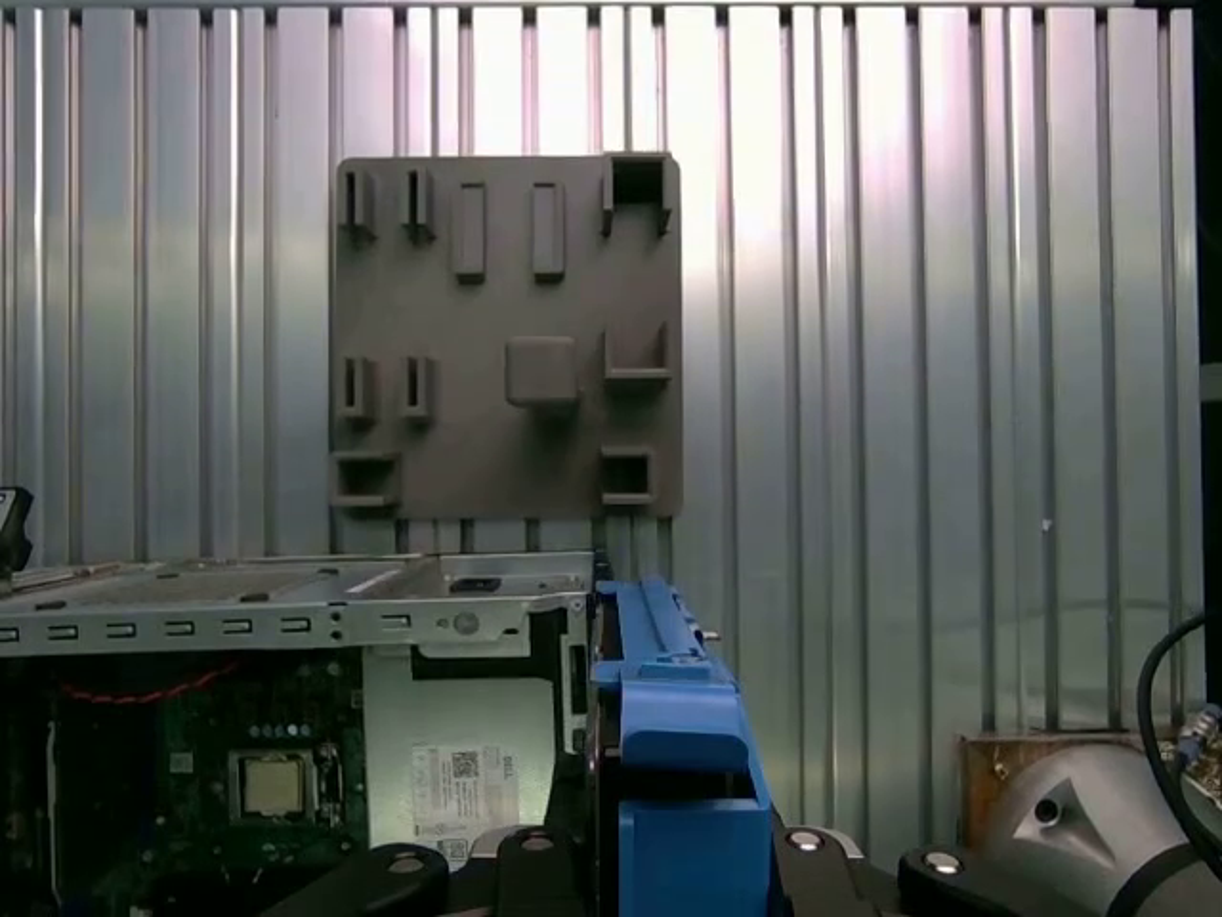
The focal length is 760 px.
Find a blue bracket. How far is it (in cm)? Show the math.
Pixel: (694, 851)
Opposite edges: (621, 756), (752, 742)
Span in pixels = sqrt((752 - 621)^2 + (756 - 742)^2) = 132 px
Physical span ≈ 1.9 cm
Depth = focal length * physical span / span in pixels = 760 * 1.9 / 132 = 10.9 cm
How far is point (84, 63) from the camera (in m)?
0.457
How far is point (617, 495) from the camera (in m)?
0.416
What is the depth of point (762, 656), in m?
0.459
